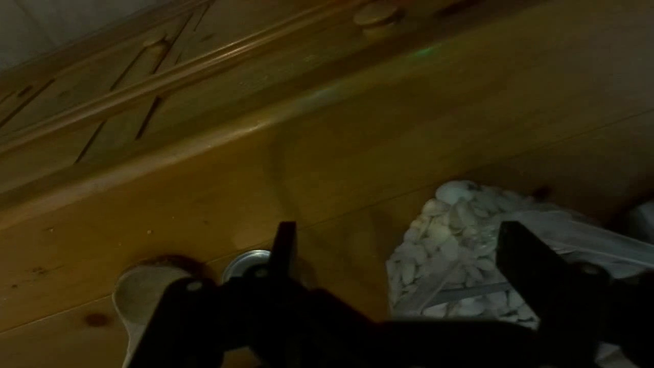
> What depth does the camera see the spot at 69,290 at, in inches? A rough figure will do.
Roughly 10 in.
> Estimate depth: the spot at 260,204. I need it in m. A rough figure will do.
Its depth is about 0.23 m.
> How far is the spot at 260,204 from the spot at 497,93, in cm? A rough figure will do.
My estimate is 15 cm.
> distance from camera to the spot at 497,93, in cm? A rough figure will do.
Looks like 20 cm.
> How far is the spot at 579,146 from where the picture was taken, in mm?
About 234 mm.
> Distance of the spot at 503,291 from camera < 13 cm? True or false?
false
